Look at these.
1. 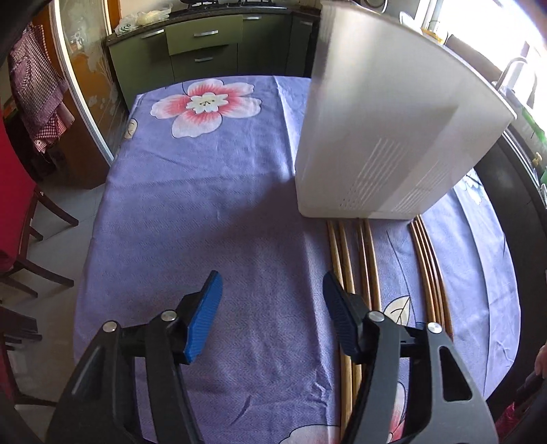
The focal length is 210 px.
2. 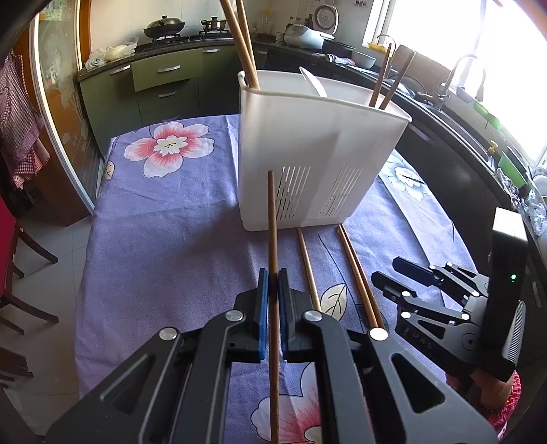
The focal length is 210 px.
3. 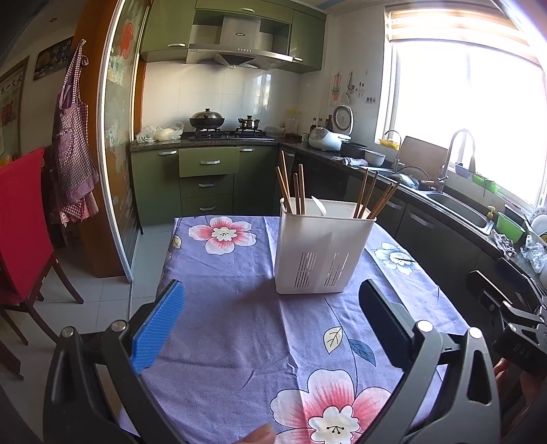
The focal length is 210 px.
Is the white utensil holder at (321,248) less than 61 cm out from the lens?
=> Yes
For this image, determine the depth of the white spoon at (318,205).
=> Seen from the camera, the white spoon at (318,205) lies at a depth of 32.1 cm.
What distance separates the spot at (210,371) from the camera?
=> From the viewpoint of this photo, the spot at (210,371) is 21.1 cm away.
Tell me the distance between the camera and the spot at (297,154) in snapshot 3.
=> The picture puts the spot at (297,154) in snapshot 3 at a depth of 152.0 cm.
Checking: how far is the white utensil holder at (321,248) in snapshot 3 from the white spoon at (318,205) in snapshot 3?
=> The direct distance between the white utensil holder at (321,248) in snapshot 3 and the white spoon at (318,205) in snapshot 3 works out to 6.7 cm.
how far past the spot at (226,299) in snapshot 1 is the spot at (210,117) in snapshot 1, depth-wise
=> The camera's distance to the spot at (210,117) in snapshot 1 is greater than its distance to the spot at (226,299) in snapshot 1 by 9.6 cm.
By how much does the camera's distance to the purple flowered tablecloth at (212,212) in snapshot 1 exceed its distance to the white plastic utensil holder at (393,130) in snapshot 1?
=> Taking the white plastic utensil holder at (393,130) in snapshot 1 as the reference, the purple flowered tablecloth at (212,212) in snapshot 1 is farther away by 8.7 cm.
